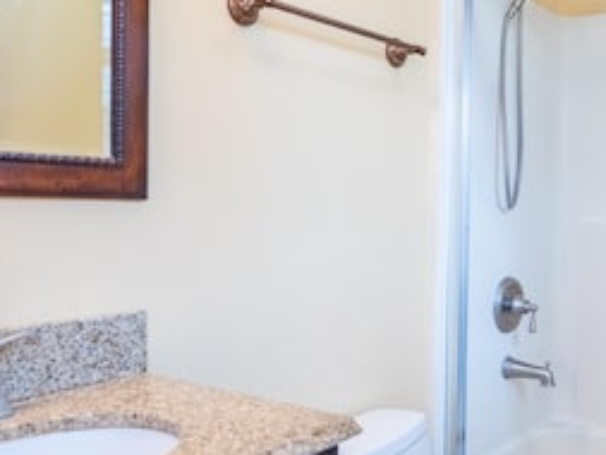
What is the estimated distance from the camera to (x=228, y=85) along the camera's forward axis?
1368 millimetres

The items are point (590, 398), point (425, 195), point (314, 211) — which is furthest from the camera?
point (590, 398)

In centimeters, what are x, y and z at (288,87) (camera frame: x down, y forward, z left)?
(-29, 147, 2)

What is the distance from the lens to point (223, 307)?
137cm

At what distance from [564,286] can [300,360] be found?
4.31 ft

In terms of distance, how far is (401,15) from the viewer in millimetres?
1733

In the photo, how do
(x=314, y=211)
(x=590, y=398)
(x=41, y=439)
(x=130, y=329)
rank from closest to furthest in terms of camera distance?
(x=41, y=439), (x=130, y=329), (x=314, y=211), (x=590, y=398)

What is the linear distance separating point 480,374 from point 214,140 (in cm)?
113

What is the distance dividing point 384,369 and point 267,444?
2.93 ft

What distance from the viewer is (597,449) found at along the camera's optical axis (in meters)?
2.22

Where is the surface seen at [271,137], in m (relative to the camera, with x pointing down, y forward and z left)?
(-0.18, 1.44, 0.05)

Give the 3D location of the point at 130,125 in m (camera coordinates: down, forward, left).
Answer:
(-0.17, 1.22, 0.27)

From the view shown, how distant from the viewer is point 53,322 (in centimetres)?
116

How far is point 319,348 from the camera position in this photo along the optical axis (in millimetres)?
1552

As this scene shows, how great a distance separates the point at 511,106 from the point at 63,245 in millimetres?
1494

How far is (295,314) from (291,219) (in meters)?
0.21

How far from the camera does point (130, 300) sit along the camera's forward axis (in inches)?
49.1

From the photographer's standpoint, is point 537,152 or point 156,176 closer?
point 156,176

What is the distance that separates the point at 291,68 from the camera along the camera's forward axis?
57.9 inches

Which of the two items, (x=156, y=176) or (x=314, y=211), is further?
(x=314, y=211)

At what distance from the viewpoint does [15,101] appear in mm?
1136

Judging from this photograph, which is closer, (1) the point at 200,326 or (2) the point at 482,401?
(1) the point at 200,326

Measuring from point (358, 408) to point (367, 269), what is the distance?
1.12 feet
